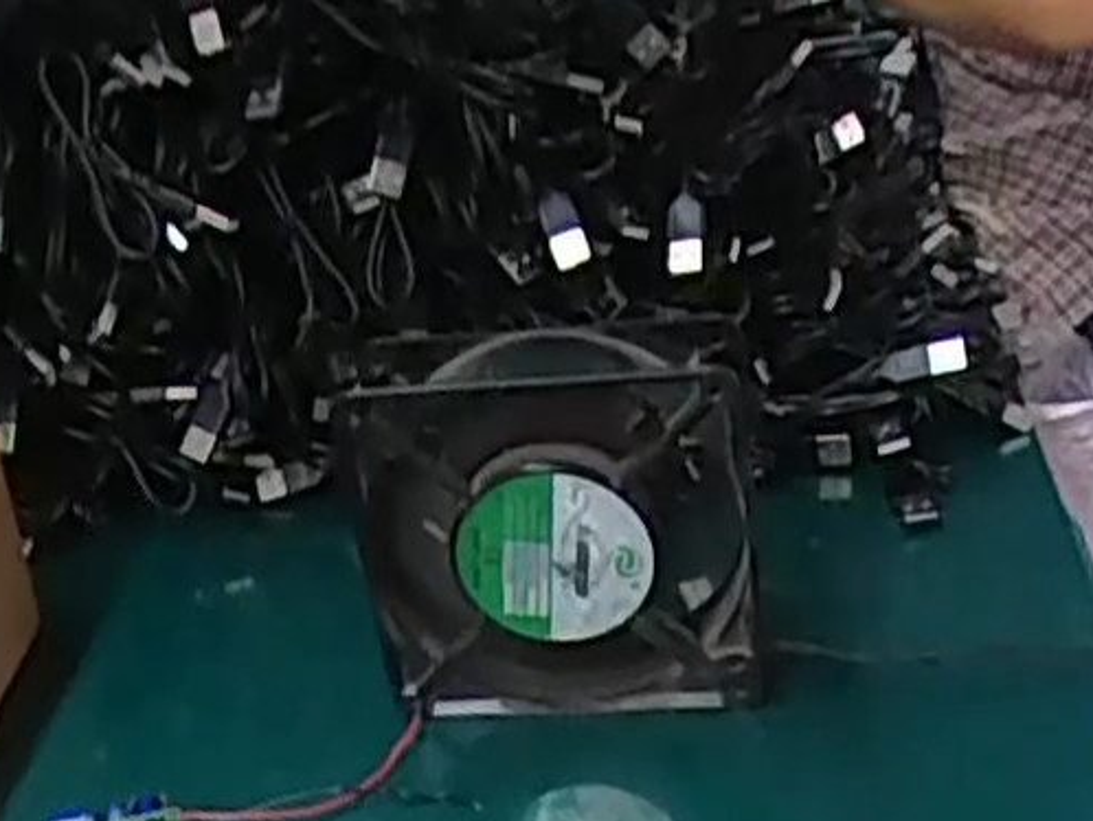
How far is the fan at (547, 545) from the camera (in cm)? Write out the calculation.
Edge pixels: (340, 452), (749, 452)
Physical size ≈ 12.9 cm
Size in the image = 749 − 340 = 409 px
Focal length ≈ 1530 px
Depth = focal length × physical size / size in the image = 1530 × 12.9 / 409 = 48.3 cm
